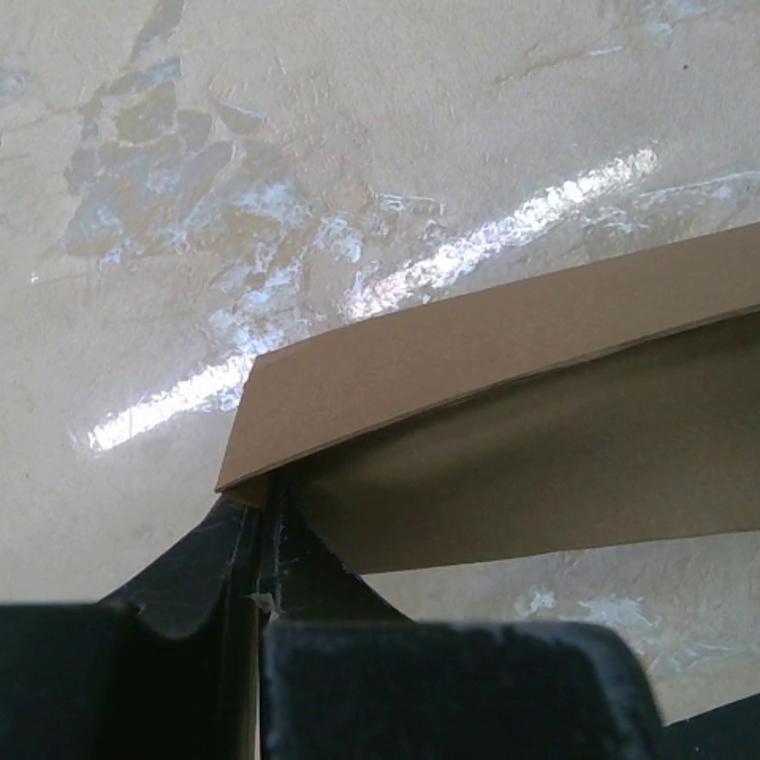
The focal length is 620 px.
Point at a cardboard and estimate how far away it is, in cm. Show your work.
Position in the image: (605, 402)
Edge pixels: (501, 287), (530, 553)
Span in pixels = √((530 − 501)² + (553 − 287)²) = 268 px
Real span ≈ 6.3 cm
Depth = focal length × real span / span in pixels = 620 × 6.3 / 268 = 14.6 cm
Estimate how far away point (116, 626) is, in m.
0.038
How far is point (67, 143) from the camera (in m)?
0.260
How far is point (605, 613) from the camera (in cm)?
22.1
